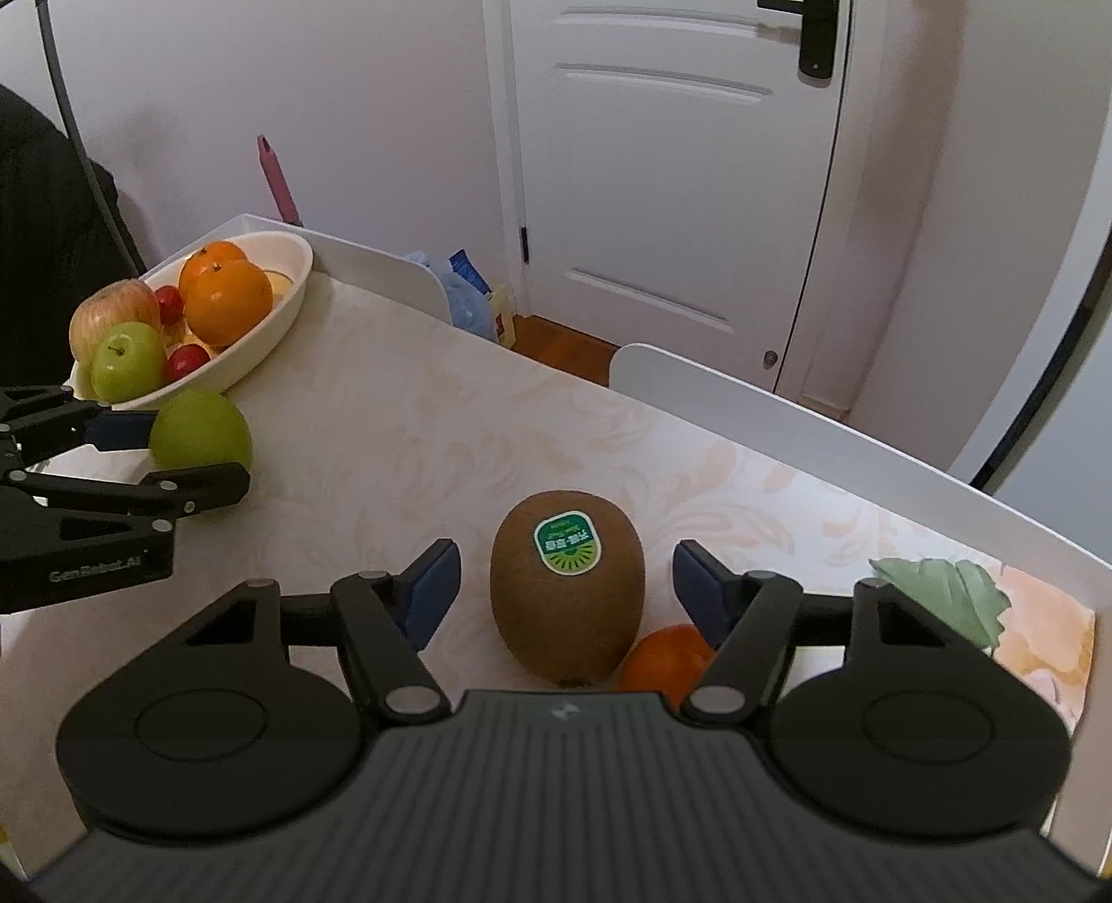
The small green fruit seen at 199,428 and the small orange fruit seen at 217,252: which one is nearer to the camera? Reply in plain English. I'd say the small green fruit.
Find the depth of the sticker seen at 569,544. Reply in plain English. Around 0.150 metres.
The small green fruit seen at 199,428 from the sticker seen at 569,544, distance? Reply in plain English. I get 0.162 metres.
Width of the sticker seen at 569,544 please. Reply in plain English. It's about 0.018 metres across.
